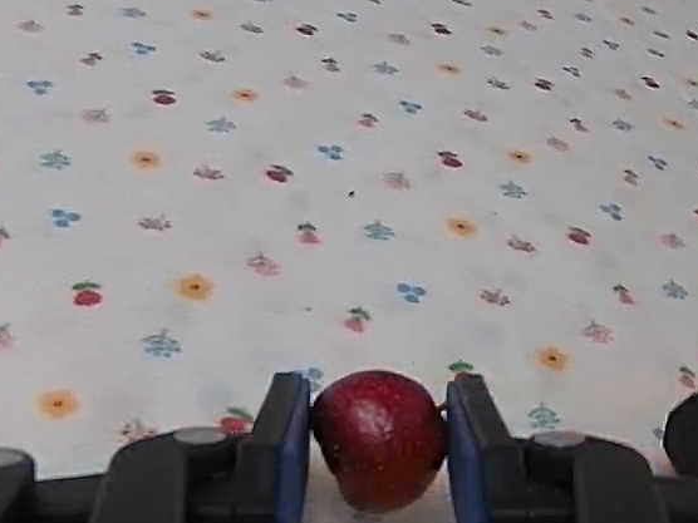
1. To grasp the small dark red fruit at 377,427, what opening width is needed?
0.020 metres
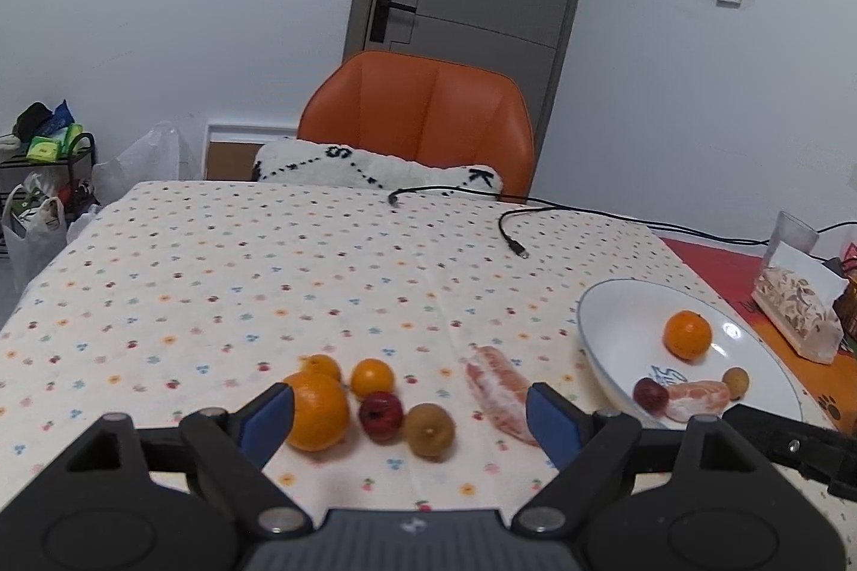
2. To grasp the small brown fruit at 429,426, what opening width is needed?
0.025 metres
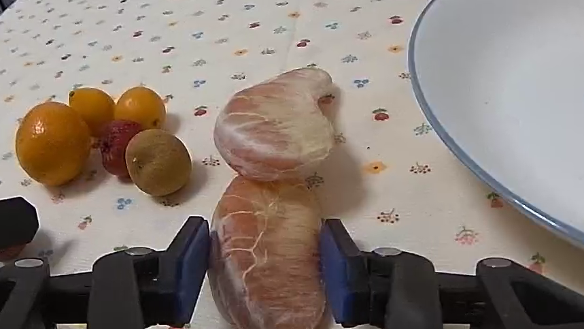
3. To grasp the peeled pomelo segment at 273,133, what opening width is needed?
0.036 metres
